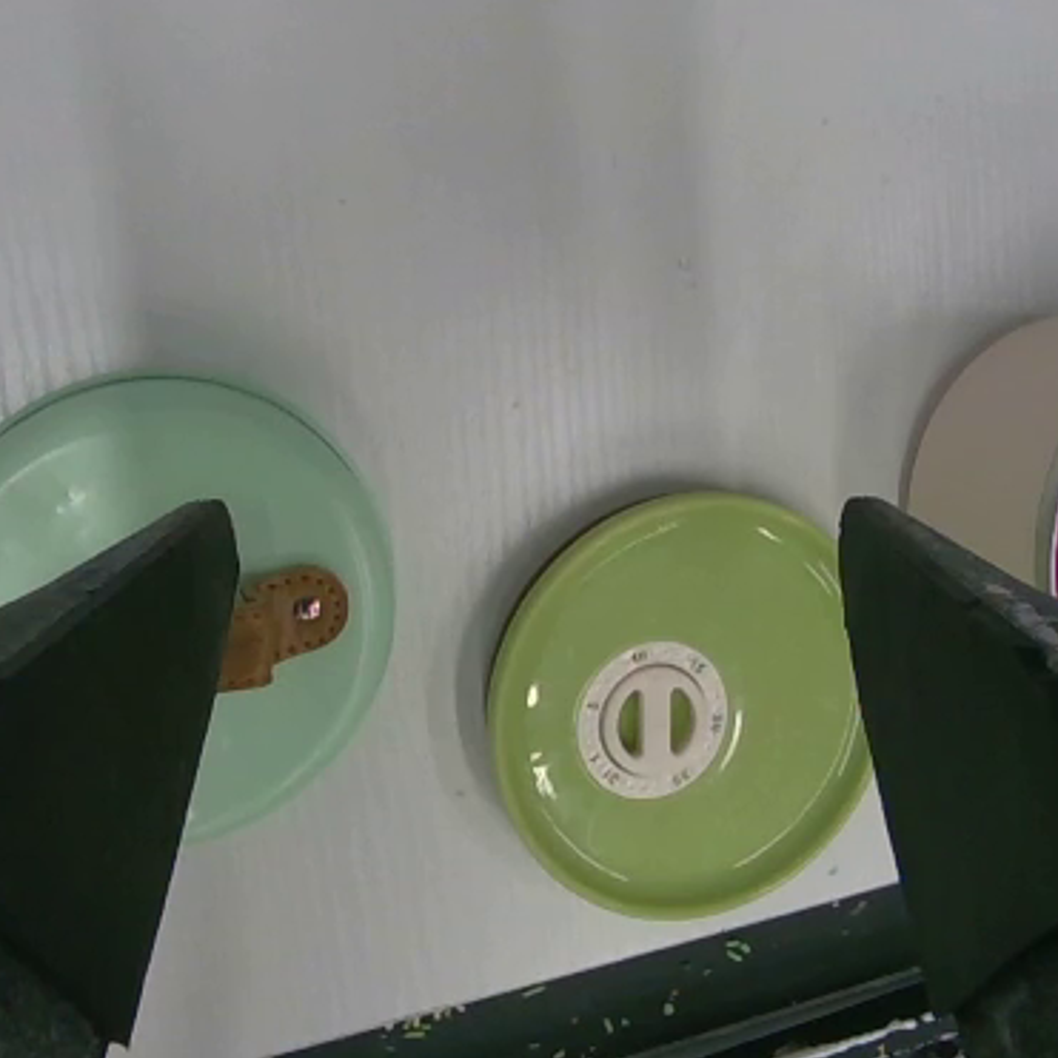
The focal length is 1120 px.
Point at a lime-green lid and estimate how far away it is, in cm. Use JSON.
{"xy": [674, 705], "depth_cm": 29.5}
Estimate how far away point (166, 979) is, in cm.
27.1
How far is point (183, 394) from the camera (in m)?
0.250
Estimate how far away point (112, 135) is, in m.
0.253
